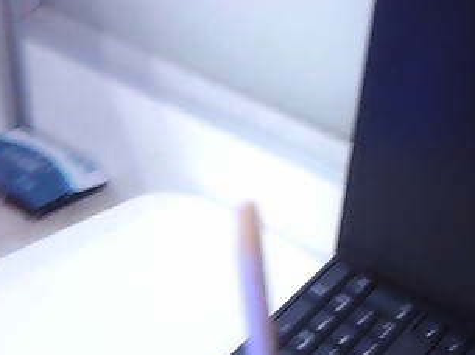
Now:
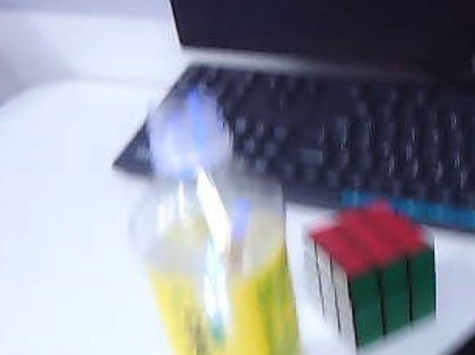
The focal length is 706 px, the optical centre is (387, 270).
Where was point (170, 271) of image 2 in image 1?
out of view
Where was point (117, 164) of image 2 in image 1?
out of view
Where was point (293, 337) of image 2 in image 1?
out of view
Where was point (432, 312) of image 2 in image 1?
out of view
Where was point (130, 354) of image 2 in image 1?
out of view
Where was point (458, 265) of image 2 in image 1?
out of view
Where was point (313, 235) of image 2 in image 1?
out of view
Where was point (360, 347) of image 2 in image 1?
out of view
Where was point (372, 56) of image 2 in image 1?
out of view
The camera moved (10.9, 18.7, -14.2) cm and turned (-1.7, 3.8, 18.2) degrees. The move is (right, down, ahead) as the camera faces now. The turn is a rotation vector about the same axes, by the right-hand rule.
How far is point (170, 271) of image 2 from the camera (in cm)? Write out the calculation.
Match in image 1: out of view, so can't triangulate
Depth ≈ 30.6 cm
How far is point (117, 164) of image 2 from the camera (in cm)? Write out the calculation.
Match in image 1: out of view, so can't triangulate
Depth ≈ 59.8 cm
